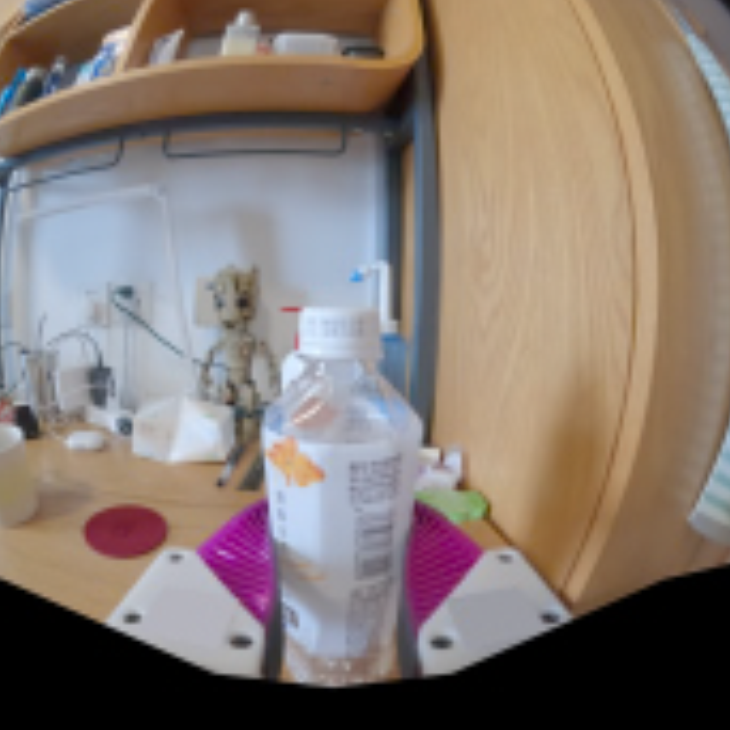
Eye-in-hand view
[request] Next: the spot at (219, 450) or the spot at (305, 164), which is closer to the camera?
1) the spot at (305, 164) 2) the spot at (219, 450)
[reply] 2)
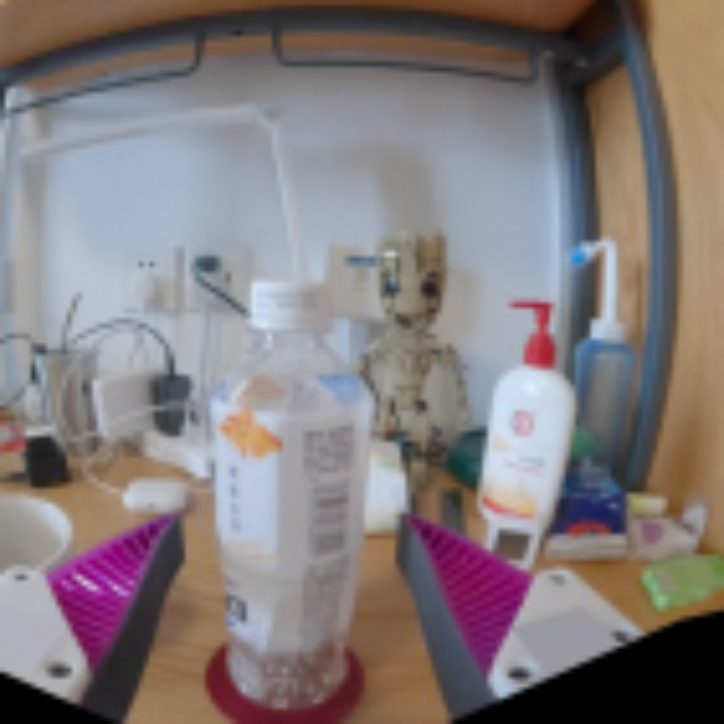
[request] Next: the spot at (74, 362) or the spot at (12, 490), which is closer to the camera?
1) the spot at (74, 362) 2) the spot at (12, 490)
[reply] 2)
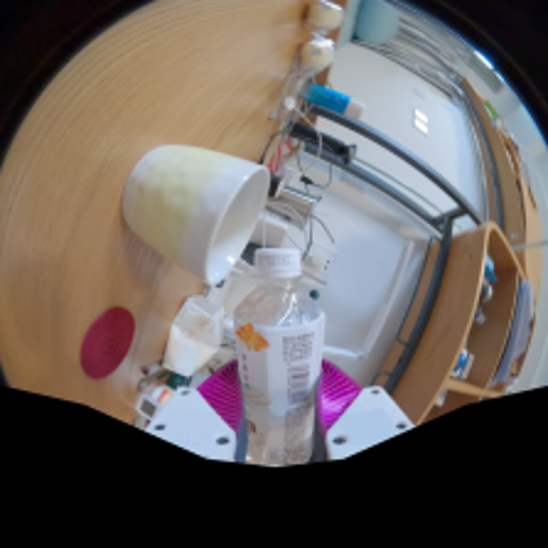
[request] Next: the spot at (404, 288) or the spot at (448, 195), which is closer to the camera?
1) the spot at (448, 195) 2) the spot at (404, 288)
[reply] 1)
